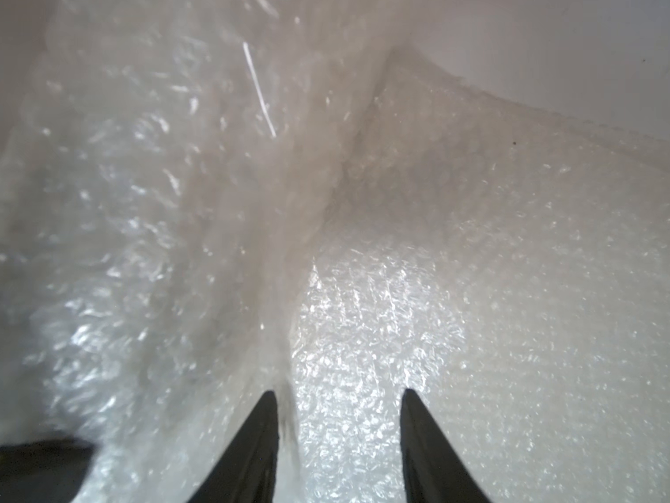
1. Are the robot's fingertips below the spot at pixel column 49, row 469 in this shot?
no
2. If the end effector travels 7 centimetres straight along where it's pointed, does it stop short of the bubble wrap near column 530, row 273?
yes
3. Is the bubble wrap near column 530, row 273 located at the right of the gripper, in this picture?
yes
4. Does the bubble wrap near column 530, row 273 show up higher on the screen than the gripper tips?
yes
